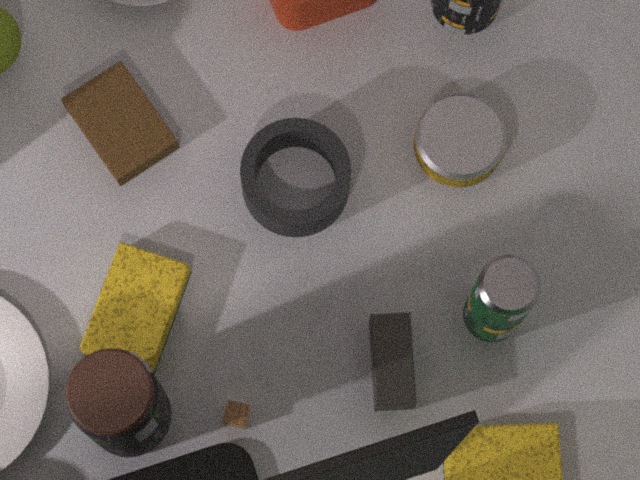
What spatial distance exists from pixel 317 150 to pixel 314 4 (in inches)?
5.39

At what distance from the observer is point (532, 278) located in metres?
1.253

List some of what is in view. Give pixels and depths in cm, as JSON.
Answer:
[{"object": "box", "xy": [120, 123], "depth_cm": 140.0}]

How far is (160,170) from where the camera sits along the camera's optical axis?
1413mm

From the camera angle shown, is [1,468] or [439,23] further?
[439,23]

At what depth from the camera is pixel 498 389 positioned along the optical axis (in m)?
1.365

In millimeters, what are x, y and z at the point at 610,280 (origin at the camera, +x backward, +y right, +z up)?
(-1391, 271, -38)

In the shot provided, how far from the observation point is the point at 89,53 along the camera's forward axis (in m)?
1.442

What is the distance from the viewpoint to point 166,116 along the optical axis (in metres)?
1.427

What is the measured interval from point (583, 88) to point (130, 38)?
1.448 ft

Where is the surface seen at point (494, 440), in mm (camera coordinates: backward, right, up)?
(-1315, 154, -177)

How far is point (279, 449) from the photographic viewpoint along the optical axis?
4.427 feet

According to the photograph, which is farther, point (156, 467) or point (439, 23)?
point (439, 23)

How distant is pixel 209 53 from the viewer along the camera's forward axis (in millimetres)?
1443

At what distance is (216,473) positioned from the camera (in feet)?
4.375

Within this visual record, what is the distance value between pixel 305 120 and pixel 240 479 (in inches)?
13.10

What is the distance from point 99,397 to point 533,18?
1.887 feet
